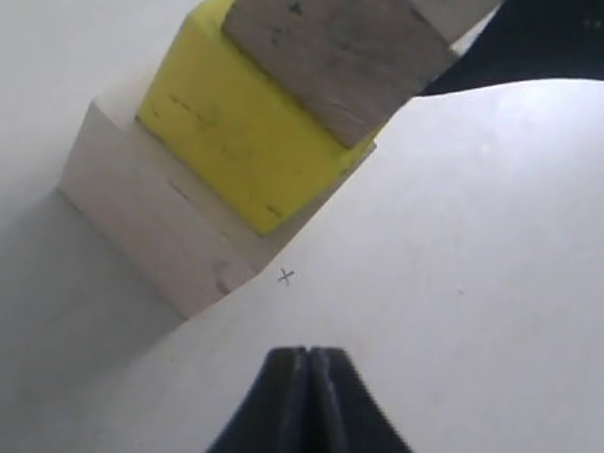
I'm trying to figure out if the point at (x=206, y=244) or the point at (x=331, y=369) is closer to the camera. Which? Tell me briefly.
=> The point at (x=331, y=369), by the look of it.
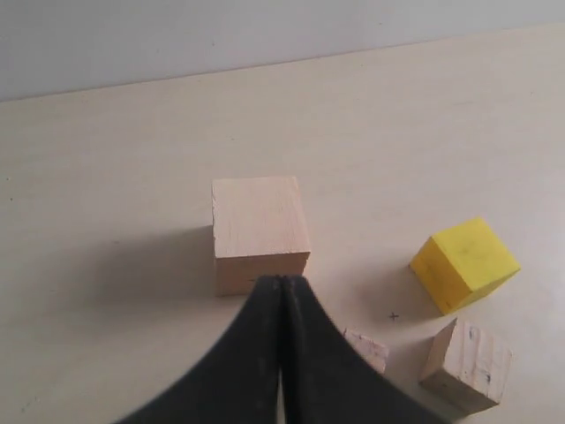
I'm trying to figure out if the point at (x=94, y=407) or the point at (x=396, y=58) is closer to the camera. Which? Tell me briefly.
=> The point at (x=94, y=407), by the look of it.
